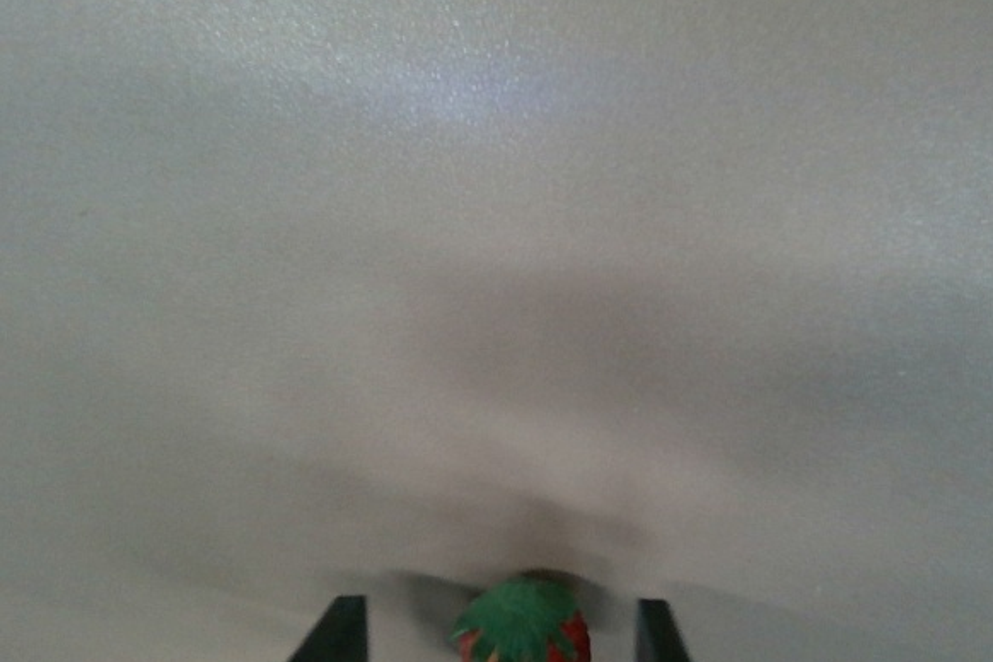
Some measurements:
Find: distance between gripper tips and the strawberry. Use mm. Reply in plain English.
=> From the fingertips, the distance to the strawberry comes to 19 millimeters.
